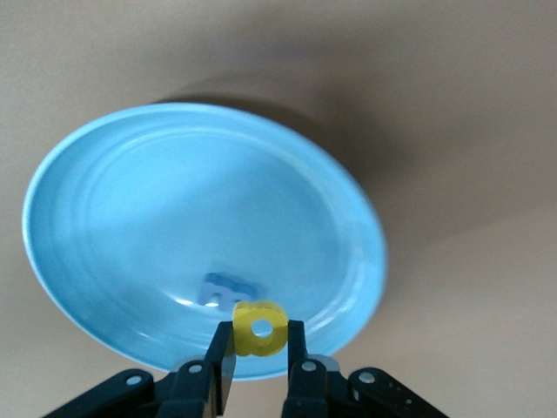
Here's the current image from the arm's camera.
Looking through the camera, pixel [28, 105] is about 7 inches away.
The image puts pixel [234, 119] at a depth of 6 inches.
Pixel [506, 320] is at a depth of 9 inches.
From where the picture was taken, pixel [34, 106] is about 7 inches away.
